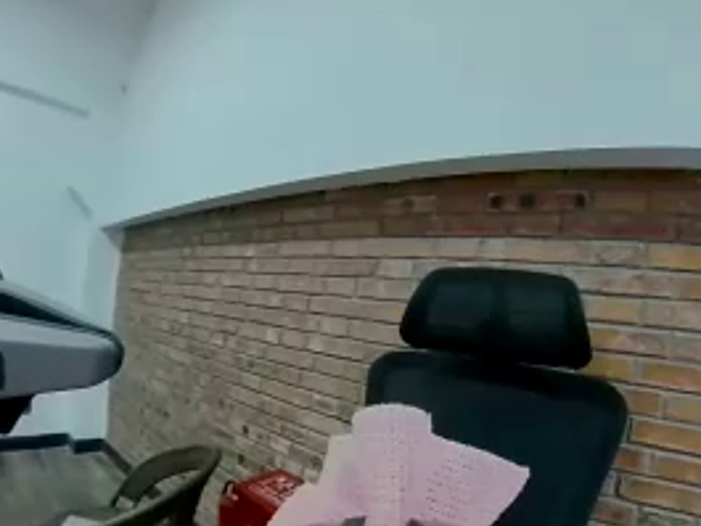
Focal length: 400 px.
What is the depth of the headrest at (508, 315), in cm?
86.0
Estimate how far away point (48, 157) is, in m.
2.164
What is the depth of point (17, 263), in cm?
207.0
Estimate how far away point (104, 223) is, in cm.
235.3
